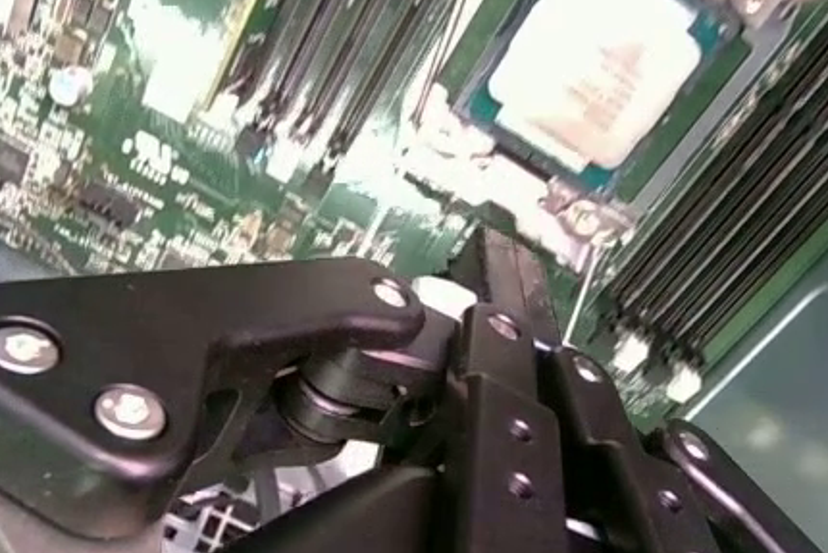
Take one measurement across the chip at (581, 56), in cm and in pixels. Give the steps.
Actual size ≈ 4.3 cm
Opposite edges: (526, 17), (661, 114)
Size in pixels = √((661 - 526)² + (114 - 17)²) = 166 px
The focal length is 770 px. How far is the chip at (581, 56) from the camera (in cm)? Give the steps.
Depth = focal length × actual size / size in pixels = 770 × 4.3 / 166 = 19.9 cm
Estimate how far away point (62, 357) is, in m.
0.072
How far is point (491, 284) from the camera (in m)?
0.142
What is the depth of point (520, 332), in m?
0.126
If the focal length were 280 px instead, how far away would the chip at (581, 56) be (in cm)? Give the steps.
Depth = focal length × actual size / size in pixels = 280 × 4.3 / 166 = 7.3 cm
